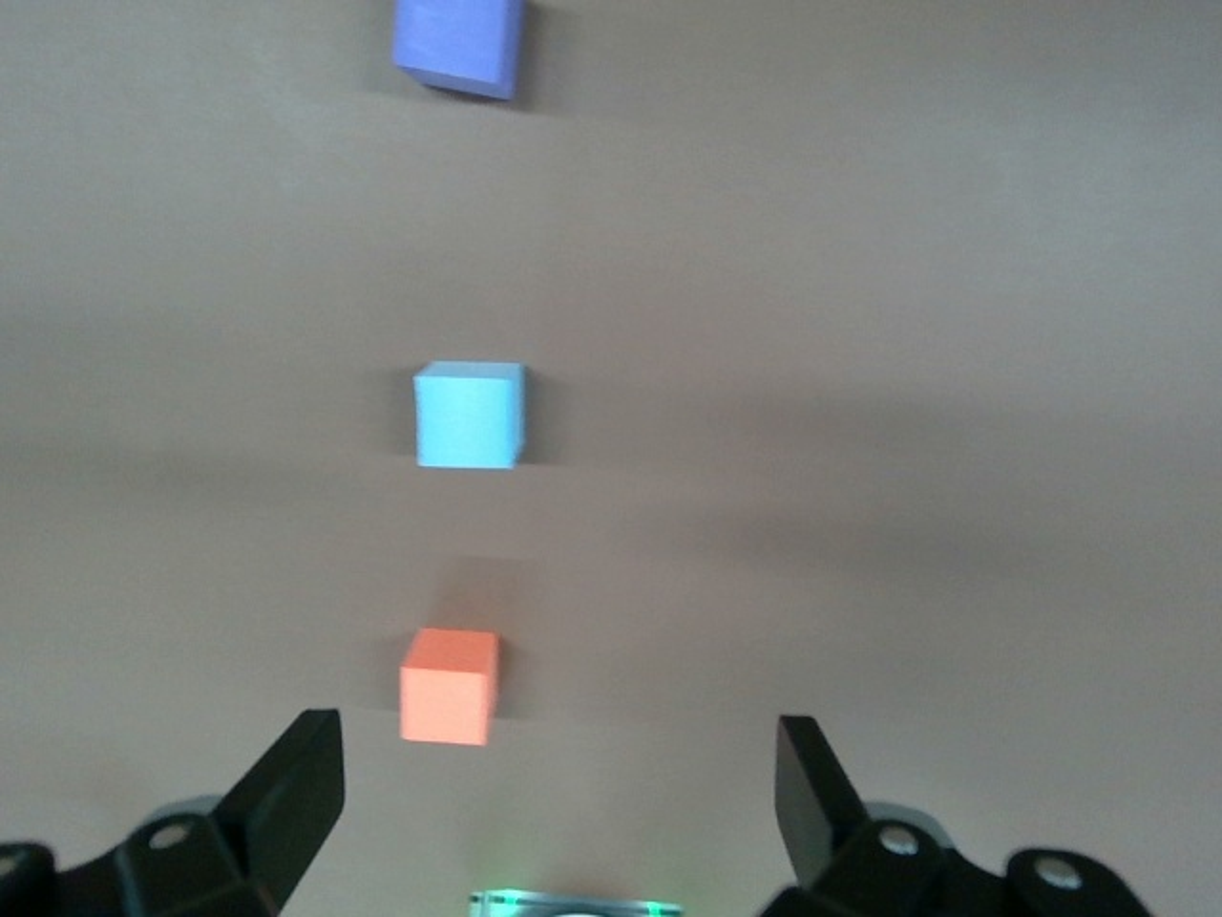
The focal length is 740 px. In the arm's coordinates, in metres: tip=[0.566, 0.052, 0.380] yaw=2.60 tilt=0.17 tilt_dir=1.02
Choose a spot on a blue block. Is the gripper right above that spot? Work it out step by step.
Blue block: pixel (451, 42)
Spot straight below the gripper: (595, 390)
Offset right in the image ≈ -0.076 m
Offset up in the image ≈ 0.214 m
Image right, in the arm's axes = (cos(yaw), sin(yaw)) = (cos(2.60), sin(2.60)) = (-0.857, 0.516)
Image up, in the arm's axes = (-sin(yaw), cos(yaw)) = (-0.516, -0.857)
Move = offset right · image right + offset up · image up = -0.076 · (-0.857, 0.516) + 0.214 · (-0.516, -0.857) = (-0.045, -0.223) m
Goal = tip + move = (0.566, 0.052) + (-0.045, -0.223) = (0.521, -0.171) m
Distance to move = √((-0.045)² + (-0.223)²) = 0.227 m
Lined up (within 0.02 m)? 0.227 ≥ 0.02, so no
